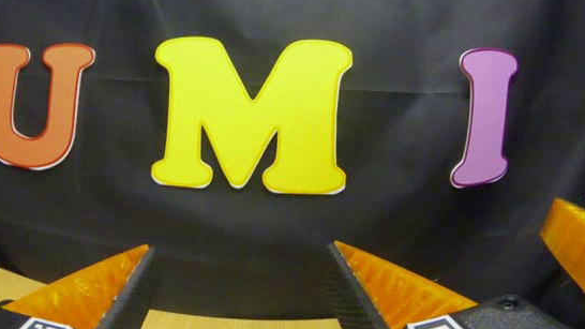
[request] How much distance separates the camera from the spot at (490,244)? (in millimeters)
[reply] around 668 mm
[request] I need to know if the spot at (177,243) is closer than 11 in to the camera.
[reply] nope
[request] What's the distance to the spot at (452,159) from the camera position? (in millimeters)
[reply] around 601 mm
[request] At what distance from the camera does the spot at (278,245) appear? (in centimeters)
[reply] around 59.4 cm
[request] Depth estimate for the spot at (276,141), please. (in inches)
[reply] around 22.3 in
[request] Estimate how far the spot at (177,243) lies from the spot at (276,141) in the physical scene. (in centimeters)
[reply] around 27.3 cm
